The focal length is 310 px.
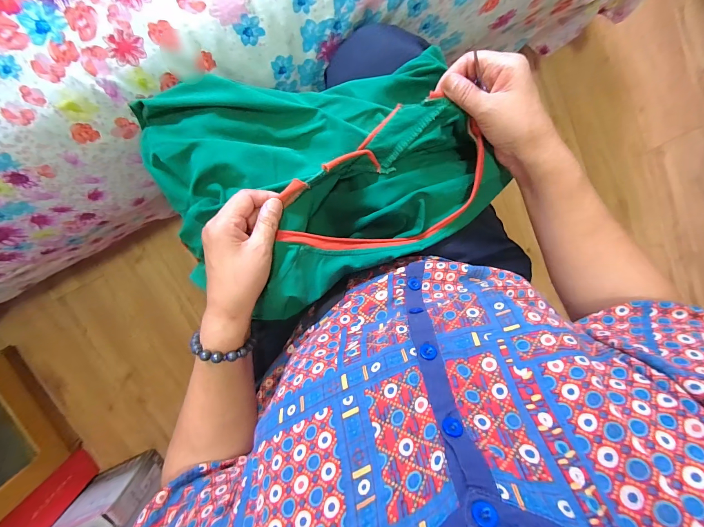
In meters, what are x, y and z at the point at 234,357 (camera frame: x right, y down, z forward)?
(-0.112, 0.089, 0.296)

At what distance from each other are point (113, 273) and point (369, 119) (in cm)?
82.8

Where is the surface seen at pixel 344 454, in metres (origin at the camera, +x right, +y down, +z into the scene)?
(-0.005, 0.126, 0.205)

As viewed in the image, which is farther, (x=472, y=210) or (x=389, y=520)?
(x=472, y=210)

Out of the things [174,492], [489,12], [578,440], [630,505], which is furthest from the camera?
[489,12]

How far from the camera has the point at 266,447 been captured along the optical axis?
9.20 inches

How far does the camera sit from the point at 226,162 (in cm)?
32.2

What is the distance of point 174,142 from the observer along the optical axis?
1.068 ft

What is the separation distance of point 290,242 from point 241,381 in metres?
0.155

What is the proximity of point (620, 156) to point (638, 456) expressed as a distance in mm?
1025

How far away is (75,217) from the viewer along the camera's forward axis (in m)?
0.472

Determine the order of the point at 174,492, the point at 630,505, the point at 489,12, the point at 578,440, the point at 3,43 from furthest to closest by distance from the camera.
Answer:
the point at 489,12
the point at 3,43
the point at 174,492
the point at 578,440
the point at 630,505

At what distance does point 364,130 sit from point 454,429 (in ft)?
0.972

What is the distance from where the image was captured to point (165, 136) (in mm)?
335

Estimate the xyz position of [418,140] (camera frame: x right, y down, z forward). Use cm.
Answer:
(7.0, -12.9, 32.5)

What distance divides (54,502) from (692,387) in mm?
1368

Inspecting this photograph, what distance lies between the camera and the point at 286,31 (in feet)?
1.220

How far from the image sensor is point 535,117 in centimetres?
27.5

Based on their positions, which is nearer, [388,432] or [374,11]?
[388,432]

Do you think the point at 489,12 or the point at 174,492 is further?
the point at 489,12

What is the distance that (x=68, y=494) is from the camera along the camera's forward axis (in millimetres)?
901

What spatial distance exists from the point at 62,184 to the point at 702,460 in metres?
0.658

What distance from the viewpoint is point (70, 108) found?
356 mm
